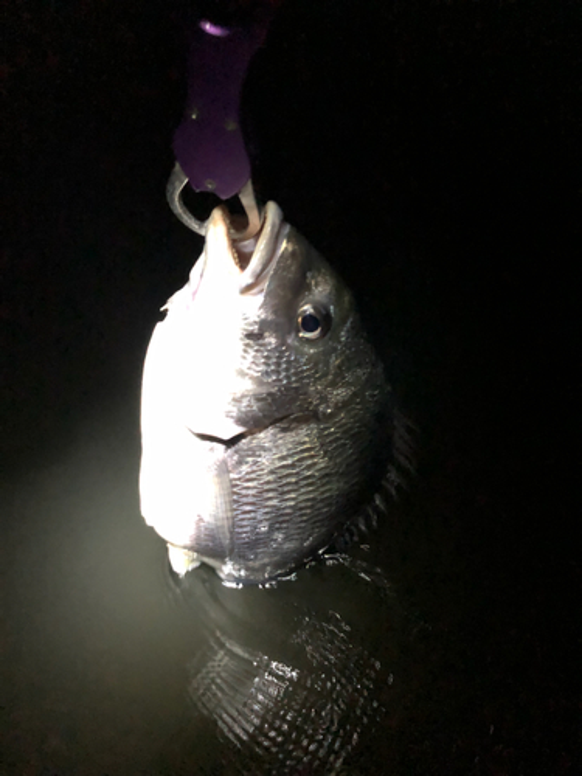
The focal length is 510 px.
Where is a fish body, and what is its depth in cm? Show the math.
Pixel: (261, 408)
Opposite edges: (249, 579), (273, 204)
Span in pixels = √((273 − 249)² + (579 − 204)²) = 376 px
Actual span ≈ 20.0 cm
Depth = focal length × actual span ÷ span in pixels = 510 × 20.0 ÷ 376 = 27.1 cm
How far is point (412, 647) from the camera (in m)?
0.382
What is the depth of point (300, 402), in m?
0.269
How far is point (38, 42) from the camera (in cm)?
23.3
